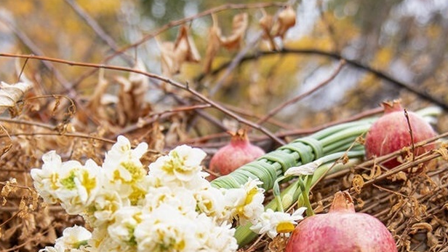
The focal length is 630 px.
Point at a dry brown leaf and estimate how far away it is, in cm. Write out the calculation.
Location: (212, 44)
Edge pixels: (206, 73), (216, 17)
Span in pixels = sqrt((216 - 206)^2 + (73 - 17)^2) = 57 px
Real span ≈ 4.9 cm
Depth = focal length * real span / span in pixels = 630 * 4.9 / 57 = 54.2 cm
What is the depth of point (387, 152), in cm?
39.8
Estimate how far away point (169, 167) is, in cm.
29.3
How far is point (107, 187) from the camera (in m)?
0.285
